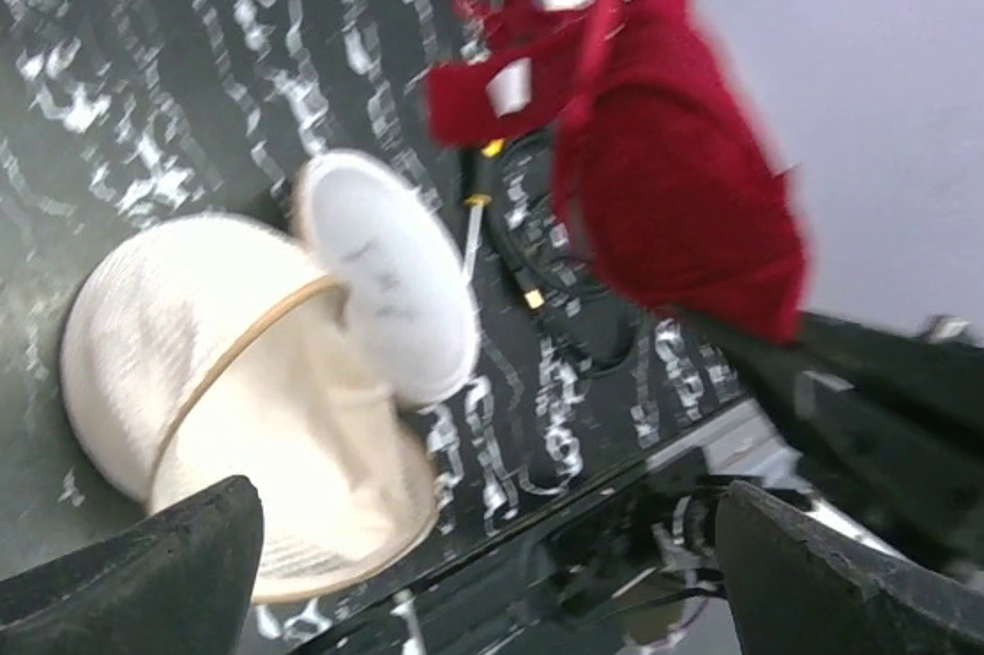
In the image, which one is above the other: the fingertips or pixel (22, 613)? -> The fingertips appear above pixel (22, 613) in the image.
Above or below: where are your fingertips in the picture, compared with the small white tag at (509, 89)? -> In the picture, the fingertips are below the small white tag at (509, 89).
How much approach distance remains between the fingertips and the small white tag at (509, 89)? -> The fingertips would come level with the small white tag at (509, 89) after a forward move of 166 mm.
